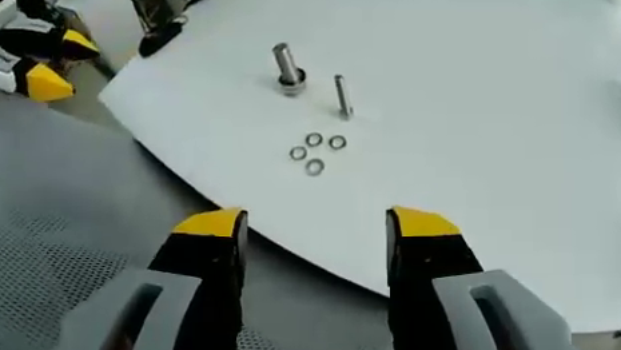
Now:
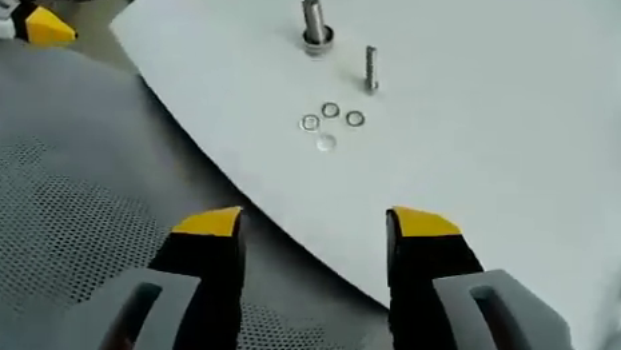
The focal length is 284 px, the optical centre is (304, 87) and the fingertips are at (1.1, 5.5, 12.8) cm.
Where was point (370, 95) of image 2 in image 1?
[347, 120]
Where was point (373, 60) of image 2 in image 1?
[343, 87]
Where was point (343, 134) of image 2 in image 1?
[329, 158]
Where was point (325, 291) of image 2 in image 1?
[336, 304]
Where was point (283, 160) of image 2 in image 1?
[278, 190]
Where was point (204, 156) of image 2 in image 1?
[201, 197]
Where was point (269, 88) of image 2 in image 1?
[255, 130]
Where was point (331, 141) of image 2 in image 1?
[319, 166]
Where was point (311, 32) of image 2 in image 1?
[286, 75]
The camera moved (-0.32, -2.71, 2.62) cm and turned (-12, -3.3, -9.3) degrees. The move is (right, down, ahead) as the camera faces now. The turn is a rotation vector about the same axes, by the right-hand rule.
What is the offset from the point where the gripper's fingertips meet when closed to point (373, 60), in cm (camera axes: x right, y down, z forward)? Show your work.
In image 1: (343, 87)
Lens distortion: small
With the camera's turn undone = (343, 87) rotated by (12, 3.3, 9.3) degrees = (365, 35)
Parallax in y = 35 - 60 = -25 px
Pixels from centre = 35 - 87 = -52 px
Depth = (focal length * move down - pixels from centre * move ahead) / parallax = (284 * (-2.71) - (-52) * 2.62) / (-25) = (-769.64 - (-136.24)) / (-25) = -633.4 / (-25) = 25.3 cm
Right of the camera = (x - centre x) * depth / focal length = (373 - 304) * 25.3 / 284 = 6.1 cm
Down from the camera = (y - centre y) * depth / focal length = (60 - 87) * 25.3 / 284 = -2.4 cm
Offset = (right, down, depth) - fingertips = (6.1, -2.4, 25.3) - (1.1, 5.5, 12.8) = (5.0, -7.9, 12.5) cm
If I closed now, would that point be between the fingertips? no
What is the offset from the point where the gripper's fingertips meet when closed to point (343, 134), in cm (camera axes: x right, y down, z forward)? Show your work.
In image 1: (329, 158)
Lens distortion: small
With the camera's turn undone = (329, 158) rotated by (12, 3.3, 9.3) degrees = (338, 102)
Parallax in y = 102 - 134 = -32 px
Pixels from centre = 102 - 87 = 15 px
Depth = (focal length * move down - pixels from centre * move ahead) / parallax = (284 * (-2.71) - 15 * 2.62) / (-32) = (-769.64 - 39.3) / (-32) = -808.94 / (-32) = 25.3 cm
Right of the camera ~ 3.6 cm
Down from the camera ~ 4.3 cm
Offset = (right, down, depth) - fingertips = (3.6, 4.3, 25.3) - (1.1, 5.5, 12.8) = (2.5, -1.2, 12.5) cm
If I closed now, would that point be between the fingertips? no
